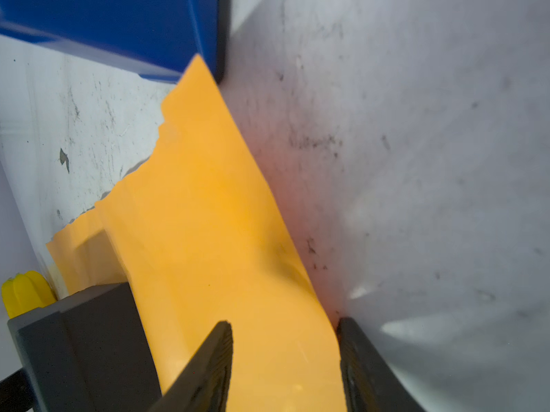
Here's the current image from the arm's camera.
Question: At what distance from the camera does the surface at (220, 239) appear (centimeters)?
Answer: Somewhere near 12.3 cm.

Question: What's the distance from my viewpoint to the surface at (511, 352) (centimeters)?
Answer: Maybe 6.5 cm.

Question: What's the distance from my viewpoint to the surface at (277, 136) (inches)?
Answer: Approximately 3.7 in.

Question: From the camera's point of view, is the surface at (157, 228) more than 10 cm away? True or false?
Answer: True.

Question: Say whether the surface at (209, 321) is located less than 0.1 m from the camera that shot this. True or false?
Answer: False.

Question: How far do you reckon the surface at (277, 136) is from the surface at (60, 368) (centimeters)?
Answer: Roughly 23.9 cm in a straight line.

